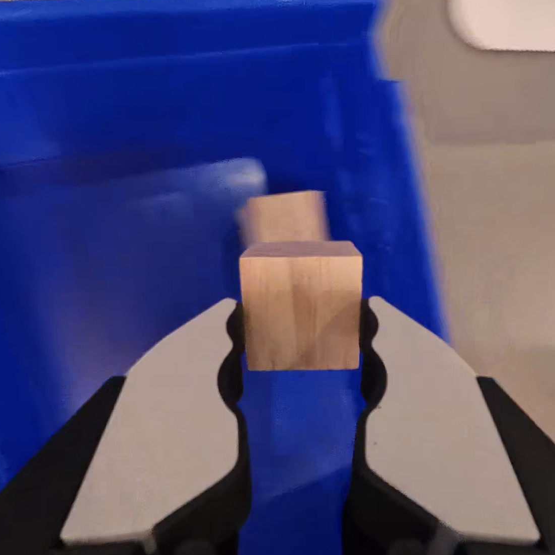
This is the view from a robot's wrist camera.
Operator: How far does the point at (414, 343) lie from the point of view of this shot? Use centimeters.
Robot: 9.9
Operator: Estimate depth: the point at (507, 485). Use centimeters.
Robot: 6.1
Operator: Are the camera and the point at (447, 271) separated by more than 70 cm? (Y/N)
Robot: N
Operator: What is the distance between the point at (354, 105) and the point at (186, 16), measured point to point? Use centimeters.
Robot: 8.1
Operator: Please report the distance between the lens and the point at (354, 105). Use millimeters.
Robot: 203
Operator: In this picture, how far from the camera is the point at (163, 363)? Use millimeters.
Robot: 97
